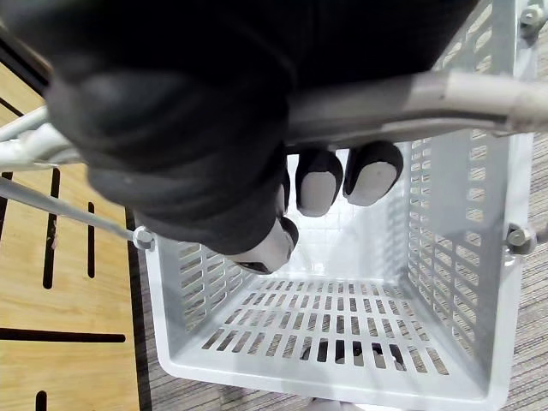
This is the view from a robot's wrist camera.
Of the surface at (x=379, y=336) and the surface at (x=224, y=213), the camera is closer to the surface at (x=224, y=213).
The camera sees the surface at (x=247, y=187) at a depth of 6.2 cm.
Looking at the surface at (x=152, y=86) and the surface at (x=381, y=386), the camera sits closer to the surface at (x=152, y=86).
